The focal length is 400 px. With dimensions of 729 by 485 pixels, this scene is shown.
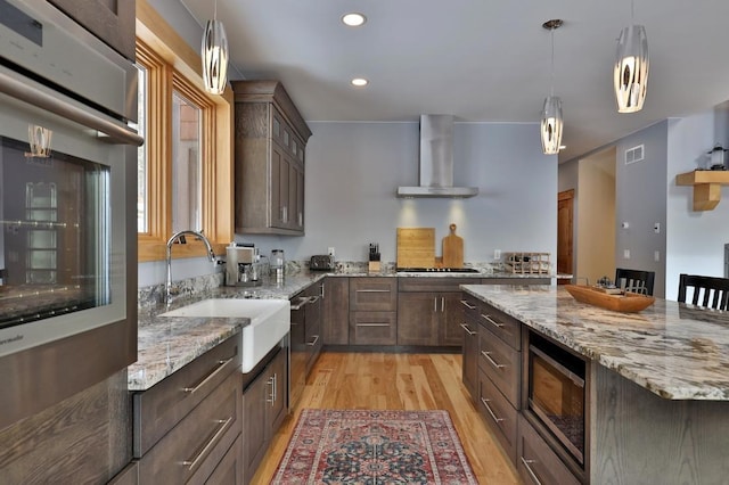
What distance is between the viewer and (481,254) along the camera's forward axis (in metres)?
4.95

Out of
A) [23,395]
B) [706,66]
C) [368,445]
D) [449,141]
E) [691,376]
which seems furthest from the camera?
[449,141]

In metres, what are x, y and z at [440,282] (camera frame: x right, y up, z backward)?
(0.83, -0.44, -4.41)

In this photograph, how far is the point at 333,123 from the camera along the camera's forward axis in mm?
4965

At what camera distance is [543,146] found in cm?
252

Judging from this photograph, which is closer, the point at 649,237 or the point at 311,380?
the point at 311,380

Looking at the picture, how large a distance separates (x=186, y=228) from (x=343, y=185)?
2428 millimetres

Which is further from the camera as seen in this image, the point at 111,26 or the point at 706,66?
the point at 706,66

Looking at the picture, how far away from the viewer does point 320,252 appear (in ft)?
16.2

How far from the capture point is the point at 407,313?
4.43m

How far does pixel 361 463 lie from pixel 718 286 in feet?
7.01

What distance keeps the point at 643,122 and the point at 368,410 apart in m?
4.57

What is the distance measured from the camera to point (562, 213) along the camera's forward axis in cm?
749

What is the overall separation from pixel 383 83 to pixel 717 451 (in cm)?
336

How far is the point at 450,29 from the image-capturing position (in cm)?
273

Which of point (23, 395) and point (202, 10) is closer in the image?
point (23, 395)

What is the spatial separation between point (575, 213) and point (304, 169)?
4.73 metres

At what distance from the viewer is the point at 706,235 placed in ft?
15.2

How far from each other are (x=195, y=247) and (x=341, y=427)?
1.52 meters

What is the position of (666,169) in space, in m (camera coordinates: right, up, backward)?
(3.46, 0.84, -4.63)

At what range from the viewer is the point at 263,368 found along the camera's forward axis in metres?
2.05

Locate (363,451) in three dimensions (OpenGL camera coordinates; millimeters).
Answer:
(-3, -1216, -2354)

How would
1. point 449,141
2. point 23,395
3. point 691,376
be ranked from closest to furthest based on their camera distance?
point 23,395 < point 691,376 < point 449,141
